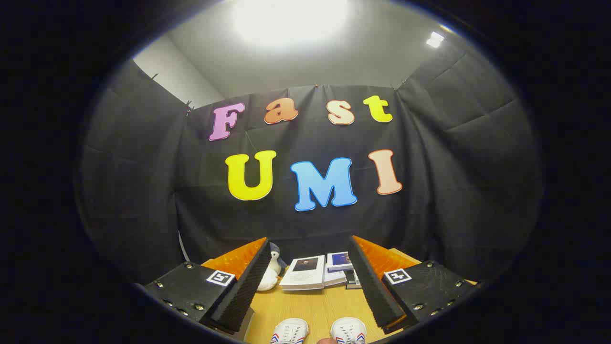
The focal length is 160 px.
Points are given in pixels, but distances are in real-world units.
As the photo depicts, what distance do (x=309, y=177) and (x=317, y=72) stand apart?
1.760 meters

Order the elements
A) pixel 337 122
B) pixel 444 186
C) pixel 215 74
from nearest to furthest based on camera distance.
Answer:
pixel 444 186 → pixel 337 122 → pixel 215 74

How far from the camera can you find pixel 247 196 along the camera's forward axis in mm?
864

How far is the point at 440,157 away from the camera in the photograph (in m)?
0.648

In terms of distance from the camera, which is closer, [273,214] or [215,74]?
[273,214]

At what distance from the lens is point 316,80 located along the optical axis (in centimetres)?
178.1

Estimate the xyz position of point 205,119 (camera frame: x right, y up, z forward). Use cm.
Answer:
(-80.7, 52.5, 94.3)

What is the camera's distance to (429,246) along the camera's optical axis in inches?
25.03

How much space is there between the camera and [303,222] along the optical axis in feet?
2.754

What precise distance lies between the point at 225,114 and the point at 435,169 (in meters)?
1.449

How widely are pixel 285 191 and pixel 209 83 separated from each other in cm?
219.1

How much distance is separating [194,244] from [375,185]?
51.62 inches

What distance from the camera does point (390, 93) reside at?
92.9 centimetres

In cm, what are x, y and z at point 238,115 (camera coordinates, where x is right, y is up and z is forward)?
(-50.8, 50.9, 95.6)

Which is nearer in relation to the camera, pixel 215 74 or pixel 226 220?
pixel 226 220

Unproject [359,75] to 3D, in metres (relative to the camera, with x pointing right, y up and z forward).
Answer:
(0.668, 1.590, 1.600)

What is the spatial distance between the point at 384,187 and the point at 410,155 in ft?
0.984

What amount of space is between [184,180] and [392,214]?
1411 millimetres

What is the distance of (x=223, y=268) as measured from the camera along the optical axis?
0.081 meters

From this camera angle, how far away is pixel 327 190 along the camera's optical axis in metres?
0.863

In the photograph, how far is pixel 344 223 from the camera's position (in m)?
0.832

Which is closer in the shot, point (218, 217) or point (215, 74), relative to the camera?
point (218, 217)

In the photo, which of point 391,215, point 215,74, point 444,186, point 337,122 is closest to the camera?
point 444,186
